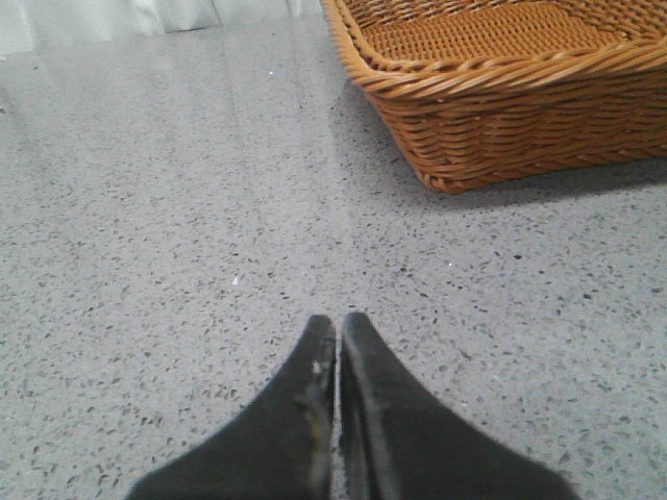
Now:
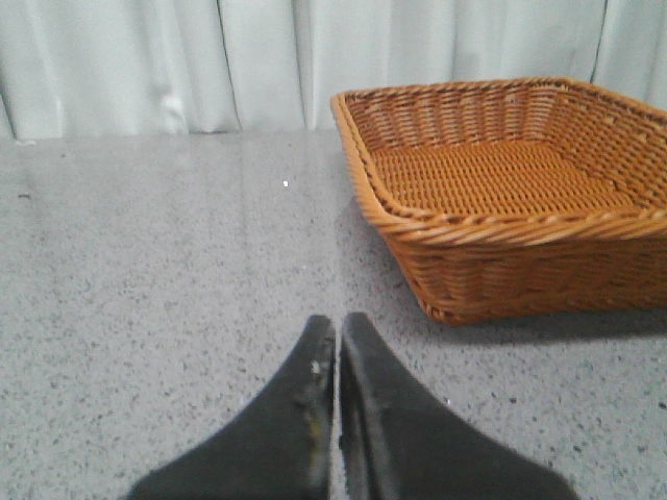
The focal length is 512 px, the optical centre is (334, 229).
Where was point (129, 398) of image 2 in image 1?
[122, 290]
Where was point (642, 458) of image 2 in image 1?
[656, 299]
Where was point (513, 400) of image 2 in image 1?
[518, 256]
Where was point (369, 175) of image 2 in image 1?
[353, 37]
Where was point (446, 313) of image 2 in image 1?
[445, 180]
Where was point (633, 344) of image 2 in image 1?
[647, 192]
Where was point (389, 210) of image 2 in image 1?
[375, 67]
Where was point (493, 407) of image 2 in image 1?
[497, 265]
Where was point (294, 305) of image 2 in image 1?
[286, 190]
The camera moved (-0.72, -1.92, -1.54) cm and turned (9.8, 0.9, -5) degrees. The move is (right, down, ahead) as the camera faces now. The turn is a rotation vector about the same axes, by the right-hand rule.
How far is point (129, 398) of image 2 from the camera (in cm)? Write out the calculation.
In image 1: (122, 290)
Lens distortion: small
Corrected for the turn = (122, 290) rotated by (-9.8, -0.9, 5) degrees = (97, 362)
Disparity in y = 362 - 398 = -36 px
Pixels from centre = 362 - 229 = 133 px
Depth = (focal length * move down - pixels from centre * move ahead) / disparity = (512 * (-1.92) - 133 * (-1.54)) / (-36) = (-983.04 - (-204.82)) / (-36) = -778.22 / (-36) = 21.6 cm
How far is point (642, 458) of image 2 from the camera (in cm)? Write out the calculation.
In image 1: (656, 299)
Lens distortion: small
Corrected for the turn = (656, 299) rotated by (-9.8, -0.9, 5) degrees = (647, 419)
Disparity in y = 419 - 458 = -39 px
Pixels from centre = 419 - 229 = 190 px
Depth = (focal length * move down - pixels from centre * move ahead) / disparity = (512 * (-1.92) - 190 * (-1.54)) / (-39) = (-983.04 - (-292.6)) / (-39) = -690.44 / (-39) = 17.7 cm
